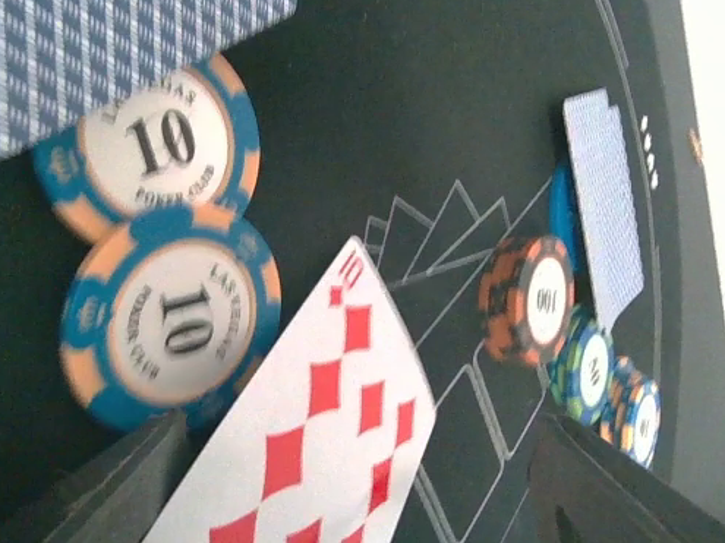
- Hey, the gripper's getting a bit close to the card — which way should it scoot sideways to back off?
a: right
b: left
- a
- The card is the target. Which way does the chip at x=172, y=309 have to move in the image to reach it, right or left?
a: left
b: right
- b
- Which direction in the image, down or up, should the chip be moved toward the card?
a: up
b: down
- b
